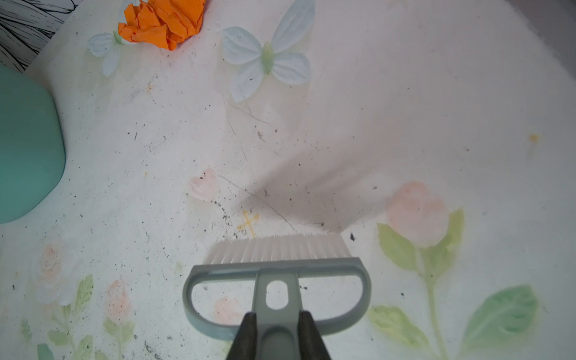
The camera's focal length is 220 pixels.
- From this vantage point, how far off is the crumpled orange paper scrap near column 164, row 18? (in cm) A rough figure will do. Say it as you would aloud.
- twenty-seven centimetres
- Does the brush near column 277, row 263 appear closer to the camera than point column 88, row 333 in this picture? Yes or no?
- yes
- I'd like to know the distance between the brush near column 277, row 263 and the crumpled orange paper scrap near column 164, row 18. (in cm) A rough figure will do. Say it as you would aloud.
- thirty centimetres
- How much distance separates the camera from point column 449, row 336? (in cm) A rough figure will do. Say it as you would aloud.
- fifteen centimetres
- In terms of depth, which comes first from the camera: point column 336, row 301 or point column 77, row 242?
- point column 336, row 301
